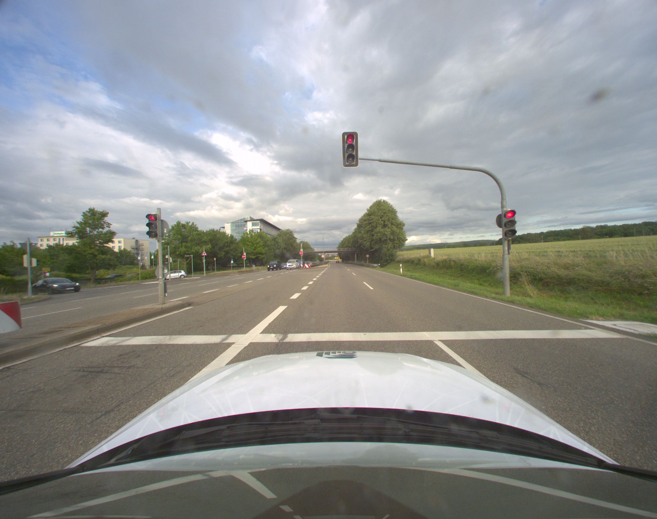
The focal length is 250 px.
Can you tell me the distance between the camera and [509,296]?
890cm

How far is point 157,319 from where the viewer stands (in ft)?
22.0

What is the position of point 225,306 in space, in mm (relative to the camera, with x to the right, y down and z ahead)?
(-3654, 1637, 8349)

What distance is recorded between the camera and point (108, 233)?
44912 millimetres

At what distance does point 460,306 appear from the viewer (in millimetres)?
7693

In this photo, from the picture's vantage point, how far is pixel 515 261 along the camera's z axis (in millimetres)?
13830

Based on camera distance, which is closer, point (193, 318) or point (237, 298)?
point (193, 318)

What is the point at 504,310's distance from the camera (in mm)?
6932

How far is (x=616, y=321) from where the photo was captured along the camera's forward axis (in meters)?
5.85

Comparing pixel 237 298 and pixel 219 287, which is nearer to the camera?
pixel 237 298

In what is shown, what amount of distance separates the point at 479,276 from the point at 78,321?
20.0 metres

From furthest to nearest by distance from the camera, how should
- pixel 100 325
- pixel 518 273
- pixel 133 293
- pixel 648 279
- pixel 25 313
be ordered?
pixel 133 293 > pixel 518 273 > pixel 648 279 > pixel 100 325 > pixel 25 313

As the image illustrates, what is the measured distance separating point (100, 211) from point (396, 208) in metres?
54.1

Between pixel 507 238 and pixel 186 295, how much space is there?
14.9m

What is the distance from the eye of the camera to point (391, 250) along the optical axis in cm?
4589

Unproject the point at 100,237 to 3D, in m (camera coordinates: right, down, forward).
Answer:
(-40.11, -3.54, 42.32)

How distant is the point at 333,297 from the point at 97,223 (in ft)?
169

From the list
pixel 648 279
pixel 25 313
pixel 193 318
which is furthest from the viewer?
pixel 648 279

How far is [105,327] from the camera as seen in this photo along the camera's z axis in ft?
18.3

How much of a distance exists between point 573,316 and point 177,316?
1066cm

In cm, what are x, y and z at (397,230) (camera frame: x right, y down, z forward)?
(1216, -505, 4612)

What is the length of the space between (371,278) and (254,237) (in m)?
66.0

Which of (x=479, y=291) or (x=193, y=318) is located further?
(x=479, y=291)
